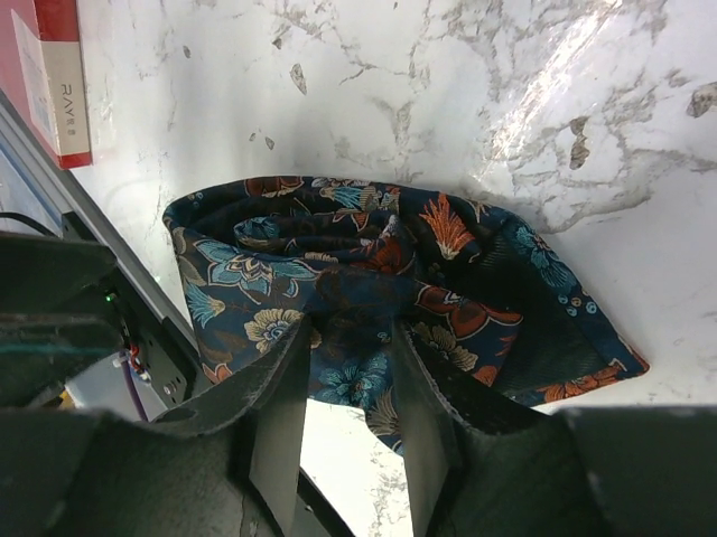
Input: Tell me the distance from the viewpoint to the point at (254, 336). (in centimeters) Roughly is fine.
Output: 15 centimeters
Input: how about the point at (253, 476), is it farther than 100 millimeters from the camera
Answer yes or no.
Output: No
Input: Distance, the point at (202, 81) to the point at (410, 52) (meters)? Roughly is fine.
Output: 0.11 meters
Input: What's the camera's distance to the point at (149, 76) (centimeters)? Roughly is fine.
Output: 23 centimeters
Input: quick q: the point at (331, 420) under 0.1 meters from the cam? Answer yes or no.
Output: No
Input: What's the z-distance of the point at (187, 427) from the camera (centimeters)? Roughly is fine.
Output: 6 centimeters
